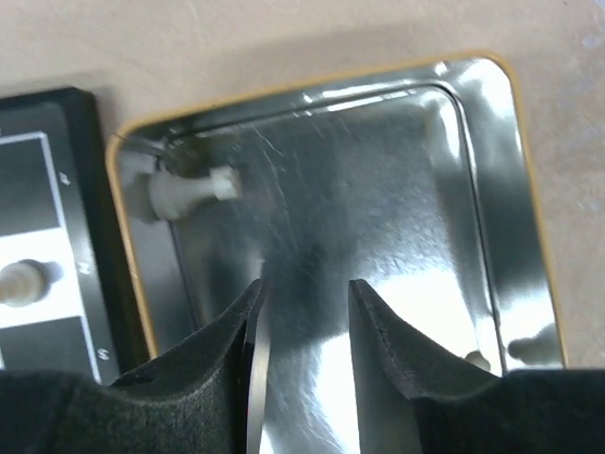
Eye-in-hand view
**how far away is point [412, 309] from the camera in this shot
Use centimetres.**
18.3 centimetres

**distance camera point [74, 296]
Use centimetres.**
16.7 centimetres

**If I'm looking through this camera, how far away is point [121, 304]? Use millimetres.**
171 millimetres

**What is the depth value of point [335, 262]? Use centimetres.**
18.1 centimetres

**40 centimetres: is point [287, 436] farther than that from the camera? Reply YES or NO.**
NO

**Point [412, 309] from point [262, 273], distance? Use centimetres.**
6.0 centimetres

